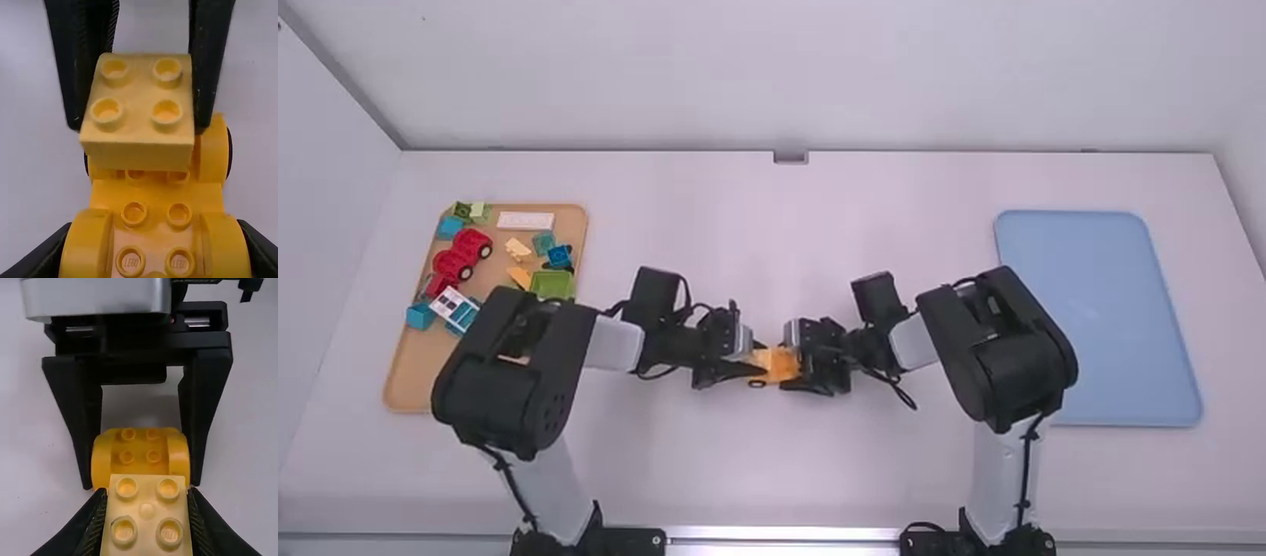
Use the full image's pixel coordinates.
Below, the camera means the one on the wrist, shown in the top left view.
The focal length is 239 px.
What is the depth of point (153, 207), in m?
0.090
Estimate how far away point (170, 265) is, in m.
0.078
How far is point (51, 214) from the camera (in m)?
0.118
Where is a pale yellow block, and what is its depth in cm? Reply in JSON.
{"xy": [138, 124], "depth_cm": 6.8}
